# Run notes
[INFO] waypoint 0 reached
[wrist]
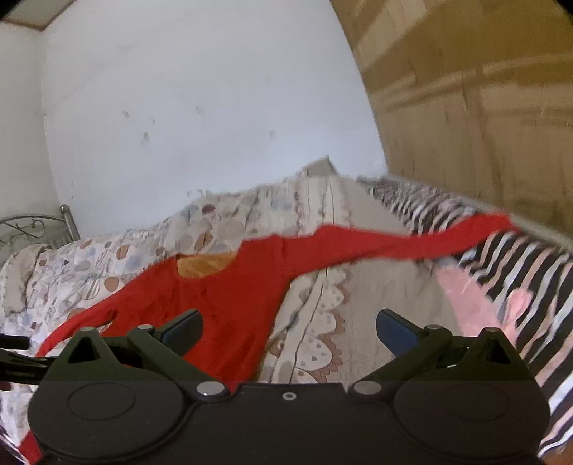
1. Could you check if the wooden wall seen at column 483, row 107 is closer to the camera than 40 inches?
Yes
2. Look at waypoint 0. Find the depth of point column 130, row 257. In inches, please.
25.6 inches
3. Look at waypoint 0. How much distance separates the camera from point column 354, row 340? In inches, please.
8.9 inches
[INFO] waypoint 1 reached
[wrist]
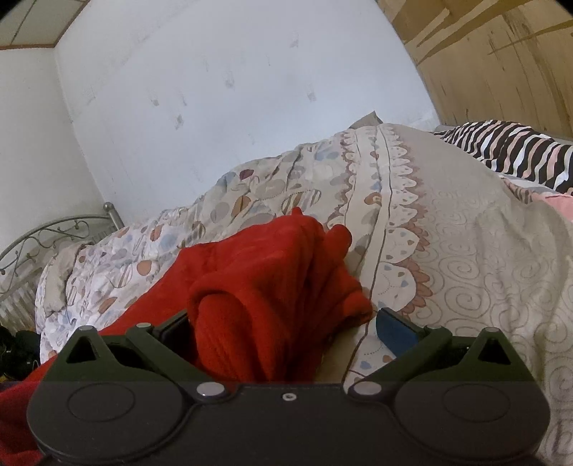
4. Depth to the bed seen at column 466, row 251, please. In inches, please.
5.5 inches
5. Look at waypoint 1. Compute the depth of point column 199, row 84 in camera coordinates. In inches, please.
49.8 inches
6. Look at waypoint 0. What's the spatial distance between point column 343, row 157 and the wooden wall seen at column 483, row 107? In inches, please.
37.9 inches
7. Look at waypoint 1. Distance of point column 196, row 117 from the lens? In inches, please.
53.3 inches
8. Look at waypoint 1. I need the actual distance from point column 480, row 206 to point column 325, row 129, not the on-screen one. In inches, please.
48.5 inches
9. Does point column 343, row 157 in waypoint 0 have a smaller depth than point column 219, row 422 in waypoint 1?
No
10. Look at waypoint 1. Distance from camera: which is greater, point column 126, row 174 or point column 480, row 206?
Point column 126, row 174
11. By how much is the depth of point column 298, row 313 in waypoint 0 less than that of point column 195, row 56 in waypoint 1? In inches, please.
34.9 inches
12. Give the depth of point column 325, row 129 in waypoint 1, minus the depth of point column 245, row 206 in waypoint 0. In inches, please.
21.6 inches
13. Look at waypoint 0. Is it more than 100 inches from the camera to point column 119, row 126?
No
